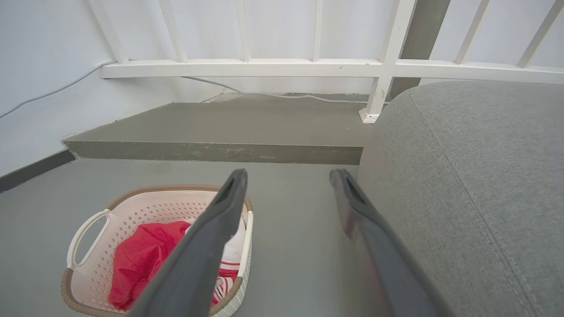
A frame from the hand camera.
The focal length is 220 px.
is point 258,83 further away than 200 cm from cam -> Nope.
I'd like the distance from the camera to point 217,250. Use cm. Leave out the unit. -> 7.5
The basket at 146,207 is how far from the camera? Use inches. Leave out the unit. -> 17.5
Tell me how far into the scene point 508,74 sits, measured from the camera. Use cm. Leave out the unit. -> 56.1
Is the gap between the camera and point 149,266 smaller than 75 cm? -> Yep.
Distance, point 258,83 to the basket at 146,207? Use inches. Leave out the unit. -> 24.2
